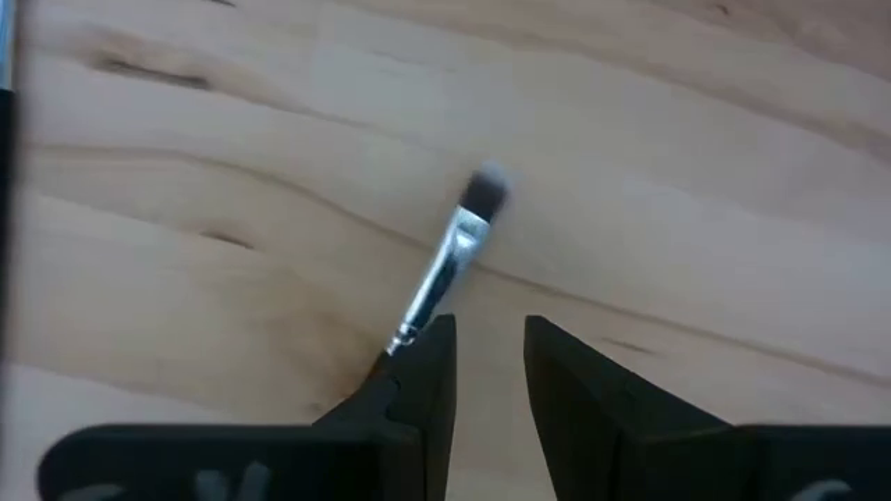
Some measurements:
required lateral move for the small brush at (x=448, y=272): Left.
